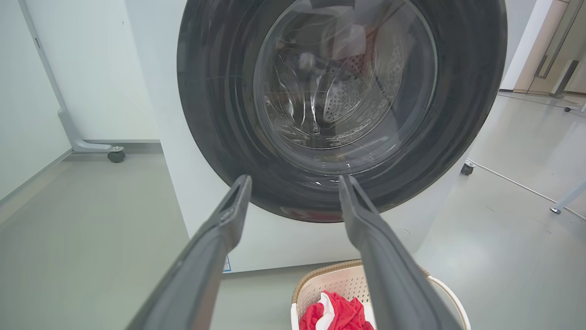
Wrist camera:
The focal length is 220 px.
depth to point <81, 19> - 721 millimetres
point <275, 215> depth - 474 millimetres
closest to lens, point <312, 137> or point <120, 40> - point <312, 137>
point <477, 313> z distance from camera - 549 millimetres
depth at point <216, 118> - 334 millimetres
